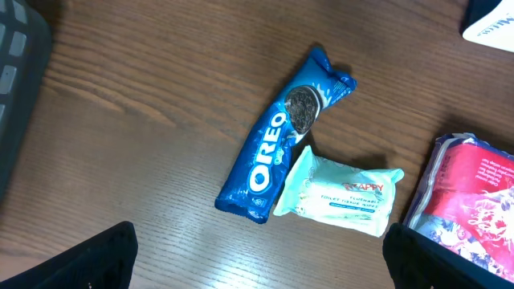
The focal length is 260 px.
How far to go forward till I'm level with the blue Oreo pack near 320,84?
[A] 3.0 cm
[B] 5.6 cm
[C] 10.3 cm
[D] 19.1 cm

[D] 19.1 cm

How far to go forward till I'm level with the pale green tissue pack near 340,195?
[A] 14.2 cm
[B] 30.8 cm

[A] 14.2 cm

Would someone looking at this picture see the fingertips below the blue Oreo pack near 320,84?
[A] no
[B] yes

[B] yes

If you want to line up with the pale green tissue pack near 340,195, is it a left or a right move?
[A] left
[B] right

[B] right

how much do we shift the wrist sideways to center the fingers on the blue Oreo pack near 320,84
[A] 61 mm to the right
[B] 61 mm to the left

[A] 61 mm to the right

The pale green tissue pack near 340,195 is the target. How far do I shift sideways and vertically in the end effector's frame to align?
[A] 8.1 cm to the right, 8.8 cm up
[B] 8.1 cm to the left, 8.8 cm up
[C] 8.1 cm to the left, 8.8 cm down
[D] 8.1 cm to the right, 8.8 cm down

[D] 8.1 cm to the right, 8.8 cm down

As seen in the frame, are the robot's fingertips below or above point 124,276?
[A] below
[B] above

[B] above

